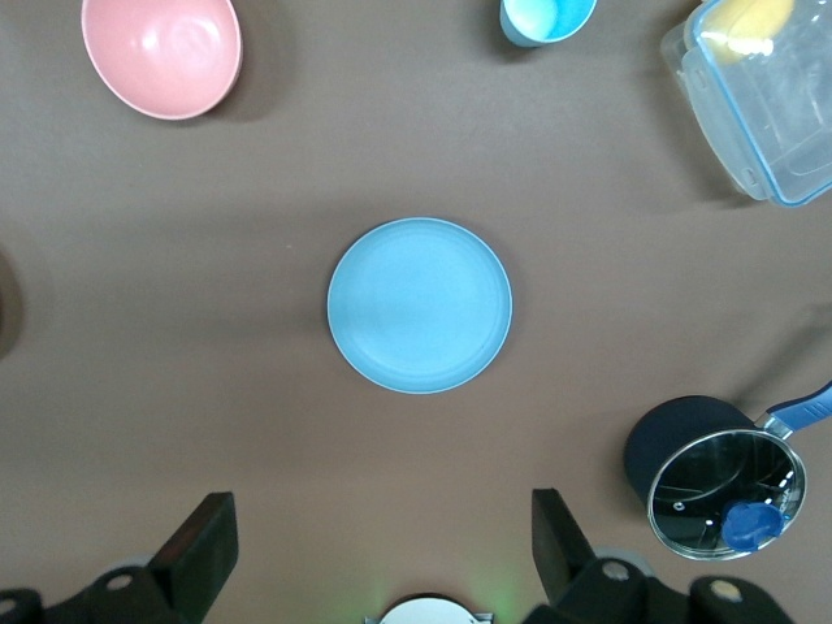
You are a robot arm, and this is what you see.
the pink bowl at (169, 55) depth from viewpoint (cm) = 48.0
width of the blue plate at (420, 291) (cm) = 20.1
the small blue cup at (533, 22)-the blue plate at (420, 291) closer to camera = small blue cup
